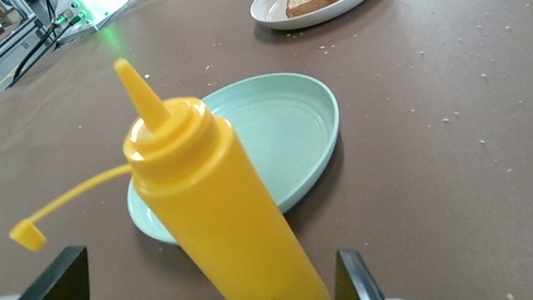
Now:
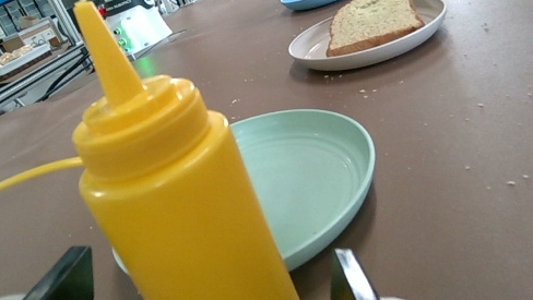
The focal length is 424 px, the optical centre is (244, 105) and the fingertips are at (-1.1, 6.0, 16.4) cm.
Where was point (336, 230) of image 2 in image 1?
[315, 177]
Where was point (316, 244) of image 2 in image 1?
[300, 191]
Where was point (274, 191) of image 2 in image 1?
[258, 148]
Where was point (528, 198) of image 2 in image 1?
[457, 131]
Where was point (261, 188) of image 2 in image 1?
[248, 147]
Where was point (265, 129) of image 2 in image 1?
[243, 94]
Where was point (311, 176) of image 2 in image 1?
[288, 132]
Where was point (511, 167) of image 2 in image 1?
[446, 106]
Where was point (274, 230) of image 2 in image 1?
[265, 183]
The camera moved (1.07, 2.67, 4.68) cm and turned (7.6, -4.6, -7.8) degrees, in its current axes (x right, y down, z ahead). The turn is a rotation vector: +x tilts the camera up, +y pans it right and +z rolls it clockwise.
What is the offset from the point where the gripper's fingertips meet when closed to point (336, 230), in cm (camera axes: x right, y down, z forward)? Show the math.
Match in image 1: (315, 177)
Lens distortion: small, but the point shifts too little to triangulate reliably
Depth ≈ 23.2 cm
Right of the camera = (x - centre x) * depth / focal length = (336 - 244) * 23.2 / 424 = 5.0 cm
Down from the camera = (y - centre y) * depth / focal length = (230 - 105) * 23.2 / 424 = 6.8 cm
Offset = (right, down, depth) - fingertips = (5.0, 6.8, 23.2) - (-1.1, 6.0, 16.4) = (6.1, 0.8, 6.8) cm
Between the fingers? no
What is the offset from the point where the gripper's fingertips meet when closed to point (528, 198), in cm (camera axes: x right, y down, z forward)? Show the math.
Match in image 1: (457, 131)
Lens distortion: small
With the camera's turn undone = (457, 131) rotated by (-7.6, 4.6, 7.8) degrees = (497, 224)
Disparity in x = 497 - 528 = -31 px
Pixels from centre = 497 - 244 = 253 px
Depth = (focal length * move right - pixels from centre * move ahead) / disparity = (424 * 1.07 - 253 * 4.68) / (-31) = (453.68 - 1184.04) / (-31) = -730.36 / (-31) = 23.6 cm
Right of the camera ≈ 16.0 cm
Down from the camera ≈ 5.2 cm
Offset = (right, down, depth) - fingertips = (16.0, 5.2, 23.6) - (-1.1, 6.0, 16.4) = (17.1, -0.8, 7.2) cm
Between the fingers? no
